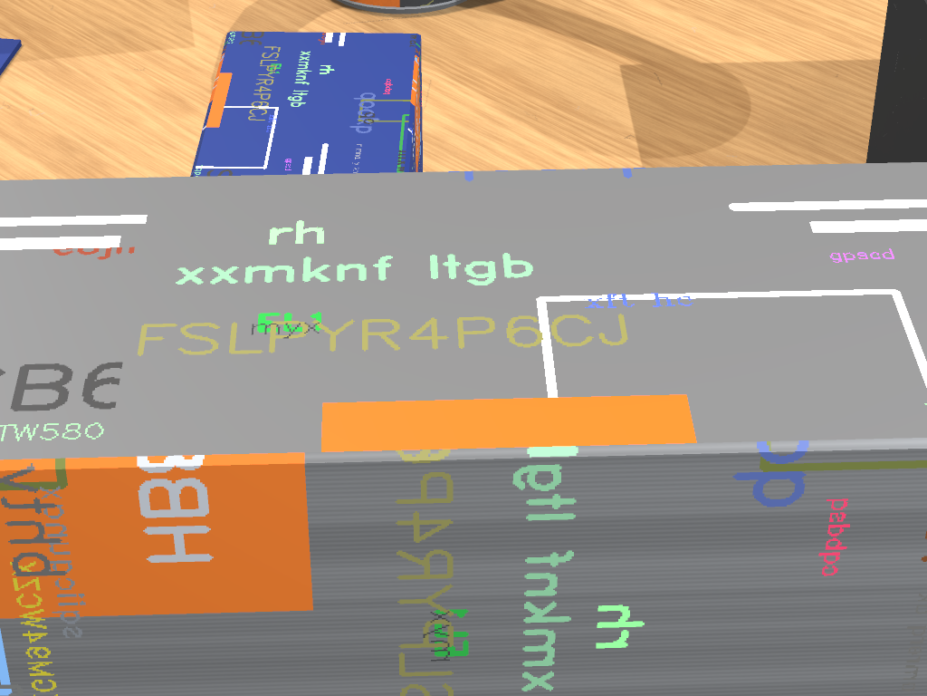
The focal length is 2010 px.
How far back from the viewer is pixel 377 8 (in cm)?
76.8

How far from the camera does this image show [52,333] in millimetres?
225

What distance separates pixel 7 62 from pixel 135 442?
0.56m

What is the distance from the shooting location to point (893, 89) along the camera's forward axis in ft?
1.95

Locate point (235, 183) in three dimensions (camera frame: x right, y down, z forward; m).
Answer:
(-0.028, -0.021, 0.252)

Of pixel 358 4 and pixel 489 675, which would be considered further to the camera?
pixel 358 4

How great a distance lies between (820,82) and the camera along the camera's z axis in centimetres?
72.8

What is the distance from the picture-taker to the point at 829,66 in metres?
0.74

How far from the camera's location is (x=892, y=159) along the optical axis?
0.60 m

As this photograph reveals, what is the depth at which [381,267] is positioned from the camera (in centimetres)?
23.6

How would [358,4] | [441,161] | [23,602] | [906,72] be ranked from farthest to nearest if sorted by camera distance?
[358,4] → [441,161] → [906,72] → [23,602]

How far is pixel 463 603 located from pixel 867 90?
1.762 ft

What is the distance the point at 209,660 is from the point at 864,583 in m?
0.07

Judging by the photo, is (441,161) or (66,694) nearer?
(66,694)

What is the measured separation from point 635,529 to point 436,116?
1.652ft

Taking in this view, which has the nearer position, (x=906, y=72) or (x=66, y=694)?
(x=66, y=694)

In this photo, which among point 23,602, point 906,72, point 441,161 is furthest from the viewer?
point 441,161

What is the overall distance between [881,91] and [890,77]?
0.01 metres

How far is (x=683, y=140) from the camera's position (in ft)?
2.28

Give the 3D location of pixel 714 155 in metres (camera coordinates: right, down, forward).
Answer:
(0.086, -0.066, 0.686)

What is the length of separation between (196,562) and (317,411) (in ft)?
0.07

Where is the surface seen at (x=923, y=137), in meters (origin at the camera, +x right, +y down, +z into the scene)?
(0.128, -0.059, 0.561)

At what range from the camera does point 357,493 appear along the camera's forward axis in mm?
211
